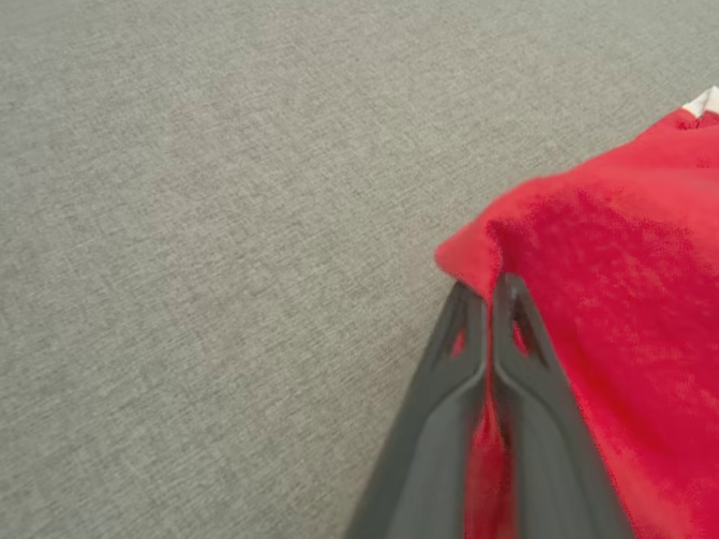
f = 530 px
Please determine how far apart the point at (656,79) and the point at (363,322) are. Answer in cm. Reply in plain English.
Around 21.3cm.

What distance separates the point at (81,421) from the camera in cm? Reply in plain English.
Around 15.1cm.

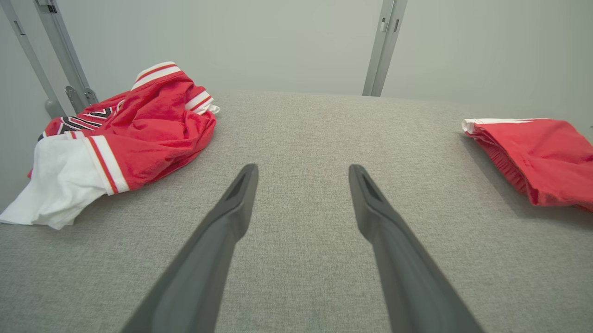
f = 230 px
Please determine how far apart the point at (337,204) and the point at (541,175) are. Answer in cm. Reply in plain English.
Around 21.4cm.

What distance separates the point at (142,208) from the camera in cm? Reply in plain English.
Around 20.4cm.

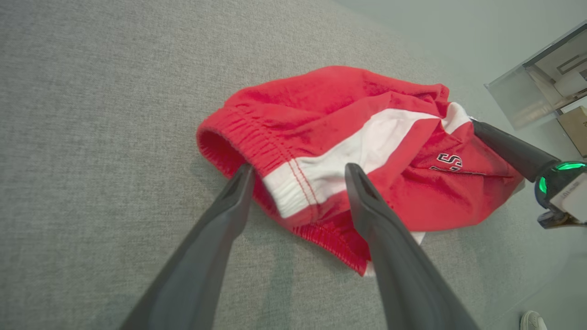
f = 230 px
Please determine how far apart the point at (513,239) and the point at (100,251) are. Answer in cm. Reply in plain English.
Around 41.4cm.

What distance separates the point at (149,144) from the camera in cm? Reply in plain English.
Around 12.6cm.

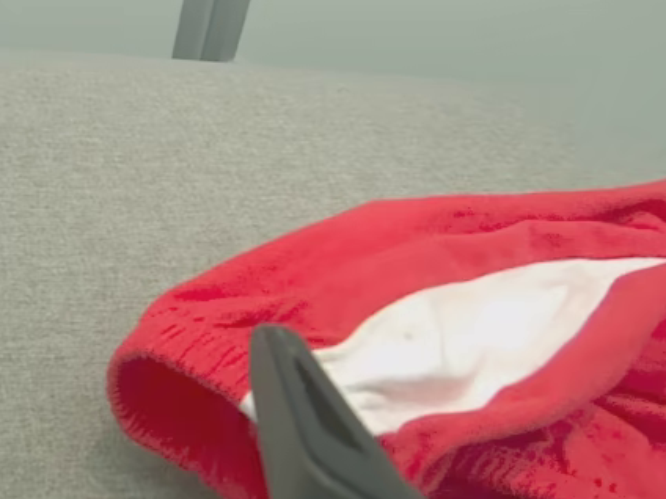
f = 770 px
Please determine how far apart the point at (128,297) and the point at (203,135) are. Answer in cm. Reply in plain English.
Around 12.3cm.

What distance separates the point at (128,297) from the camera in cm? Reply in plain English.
Around 25.0cm.

